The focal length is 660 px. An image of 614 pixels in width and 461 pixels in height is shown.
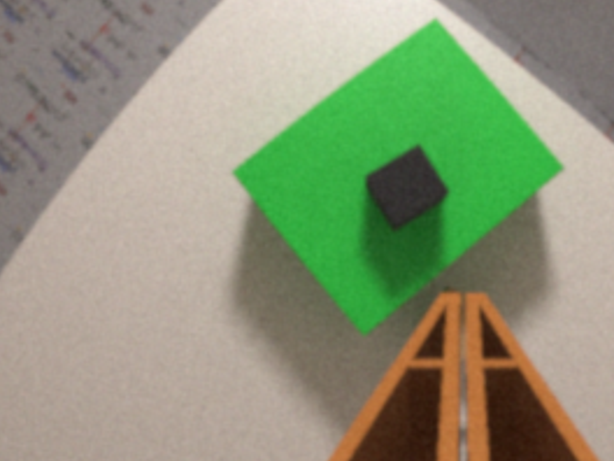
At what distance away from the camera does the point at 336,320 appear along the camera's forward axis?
1.434ft

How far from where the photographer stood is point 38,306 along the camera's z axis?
459 mm

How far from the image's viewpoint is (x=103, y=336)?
17.78 inches

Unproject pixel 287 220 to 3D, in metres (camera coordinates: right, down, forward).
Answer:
(-0.011, -0.006, 0.380)

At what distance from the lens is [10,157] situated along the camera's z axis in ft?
3.877

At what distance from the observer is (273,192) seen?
38.3 cm

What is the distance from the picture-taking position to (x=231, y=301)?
44.5 centimetres

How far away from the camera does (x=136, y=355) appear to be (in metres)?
0.448

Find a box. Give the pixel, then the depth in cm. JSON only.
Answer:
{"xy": [370, 133], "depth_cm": 38.2}

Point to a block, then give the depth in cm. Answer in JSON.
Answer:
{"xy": [405, 187], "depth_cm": 34.4}

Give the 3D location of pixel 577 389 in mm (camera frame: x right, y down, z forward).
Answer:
(183, 110, 415)

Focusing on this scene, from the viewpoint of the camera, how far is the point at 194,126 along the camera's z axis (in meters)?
0.463
